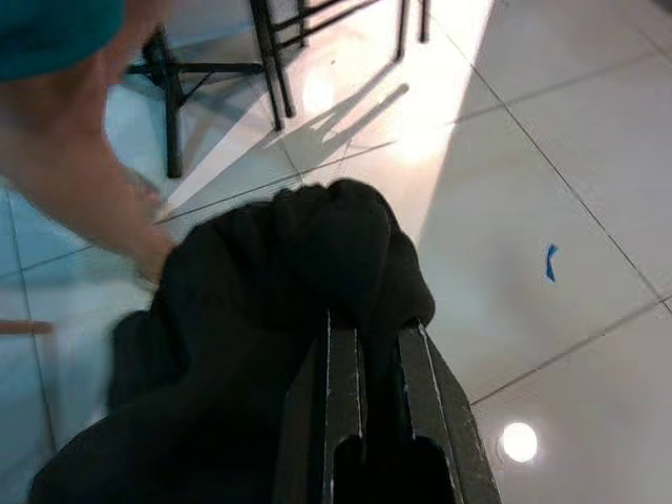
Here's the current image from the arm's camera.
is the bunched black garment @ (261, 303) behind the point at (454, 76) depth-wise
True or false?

false

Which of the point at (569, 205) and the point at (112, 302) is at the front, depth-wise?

point at (112, 302)

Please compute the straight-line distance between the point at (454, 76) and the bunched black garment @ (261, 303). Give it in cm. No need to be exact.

115

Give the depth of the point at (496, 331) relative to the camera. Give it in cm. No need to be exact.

82

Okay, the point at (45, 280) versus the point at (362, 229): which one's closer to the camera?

point at (362, 229)

